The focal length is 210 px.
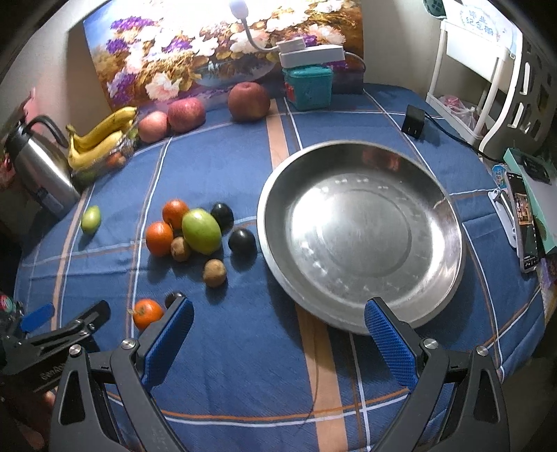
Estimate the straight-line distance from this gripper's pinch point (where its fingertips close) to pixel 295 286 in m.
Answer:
0.05

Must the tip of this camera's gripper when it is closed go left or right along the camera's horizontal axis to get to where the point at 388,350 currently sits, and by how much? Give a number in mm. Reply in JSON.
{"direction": "right", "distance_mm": 49}

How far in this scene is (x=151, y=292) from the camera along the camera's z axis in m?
0.21

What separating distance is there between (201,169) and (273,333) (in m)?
0.25

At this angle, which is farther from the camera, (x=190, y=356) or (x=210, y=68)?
(x=210, y=68)

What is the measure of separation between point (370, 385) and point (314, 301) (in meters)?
0.10

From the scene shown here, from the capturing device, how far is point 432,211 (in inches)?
8.50

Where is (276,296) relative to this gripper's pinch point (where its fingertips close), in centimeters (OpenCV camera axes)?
(-0.2, 1.9, 7.3)

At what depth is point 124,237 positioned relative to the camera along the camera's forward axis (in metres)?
0.26

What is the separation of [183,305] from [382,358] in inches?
7.04

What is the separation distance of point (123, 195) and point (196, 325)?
0.905 feet

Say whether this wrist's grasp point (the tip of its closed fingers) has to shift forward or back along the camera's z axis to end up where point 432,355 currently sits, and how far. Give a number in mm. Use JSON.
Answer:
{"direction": "back", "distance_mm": 74}

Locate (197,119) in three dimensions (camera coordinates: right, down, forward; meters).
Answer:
(-0.154, -0.233, 0.347)

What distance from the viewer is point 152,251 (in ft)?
0.72

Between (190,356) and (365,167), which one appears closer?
(190,356)

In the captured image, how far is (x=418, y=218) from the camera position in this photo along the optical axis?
0.737 feet

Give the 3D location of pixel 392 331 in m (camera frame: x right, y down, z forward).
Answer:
(0.050, 0.040, 0.076)

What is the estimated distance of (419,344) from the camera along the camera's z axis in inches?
2.49

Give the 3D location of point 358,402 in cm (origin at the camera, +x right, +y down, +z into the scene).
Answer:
(7.5, 15.0, 14.3)

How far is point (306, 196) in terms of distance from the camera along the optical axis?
25.5cm

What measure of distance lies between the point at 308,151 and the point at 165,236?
19.9 centimetres

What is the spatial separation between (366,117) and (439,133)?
17.3 cm

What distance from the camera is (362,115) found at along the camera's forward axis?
0.34 metres

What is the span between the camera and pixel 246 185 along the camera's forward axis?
0.891 ft

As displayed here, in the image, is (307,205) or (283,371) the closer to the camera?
(283,371)

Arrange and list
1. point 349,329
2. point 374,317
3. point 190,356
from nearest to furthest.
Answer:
point 374,317, point 349,329, point 190,356

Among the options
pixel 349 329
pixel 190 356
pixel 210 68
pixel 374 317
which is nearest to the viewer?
pixel 374 317
